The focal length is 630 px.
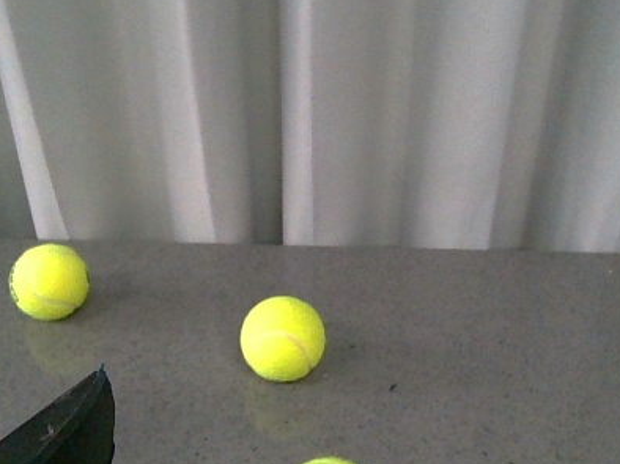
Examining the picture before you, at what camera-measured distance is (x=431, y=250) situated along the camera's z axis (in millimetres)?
703

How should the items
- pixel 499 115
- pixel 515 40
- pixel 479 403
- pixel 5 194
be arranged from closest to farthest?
1. pixel 479 403
2. pixel 515 40
3. pixel 499 115
4. pixel 5 194

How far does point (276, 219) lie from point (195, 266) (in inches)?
4.45

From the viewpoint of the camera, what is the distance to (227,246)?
0.707 m

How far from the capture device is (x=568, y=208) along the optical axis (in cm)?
71.0

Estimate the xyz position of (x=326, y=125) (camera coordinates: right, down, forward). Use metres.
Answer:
(0.017, -0.108, 0.637)

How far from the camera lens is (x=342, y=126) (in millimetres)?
647

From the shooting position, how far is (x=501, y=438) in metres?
0.453

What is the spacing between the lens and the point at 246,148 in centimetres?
67.2

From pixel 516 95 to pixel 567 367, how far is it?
274 mm

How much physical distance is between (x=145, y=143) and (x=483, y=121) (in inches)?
14.24

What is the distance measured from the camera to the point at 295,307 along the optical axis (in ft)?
1.622

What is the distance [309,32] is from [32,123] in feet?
0.955

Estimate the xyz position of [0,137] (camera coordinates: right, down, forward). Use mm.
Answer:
(-340, -104, 692)

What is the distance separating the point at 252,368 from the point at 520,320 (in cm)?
26.1

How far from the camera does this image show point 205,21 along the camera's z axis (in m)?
0.585

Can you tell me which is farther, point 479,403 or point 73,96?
point 73,96

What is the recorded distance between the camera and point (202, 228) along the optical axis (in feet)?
2.325

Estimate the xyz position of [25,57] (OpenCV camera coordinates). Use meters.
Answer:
(-0.268, -0.165, 0.596)

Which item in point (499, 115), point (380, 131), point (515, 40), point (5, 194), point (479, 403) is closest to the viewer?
point (479, 403)

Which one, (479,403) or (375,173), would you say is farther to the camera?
(375,173)

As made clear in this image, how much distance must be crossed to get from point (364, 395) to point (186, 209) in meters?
0.319

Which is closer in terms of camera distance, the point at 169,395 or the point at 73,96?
the point at 169,395
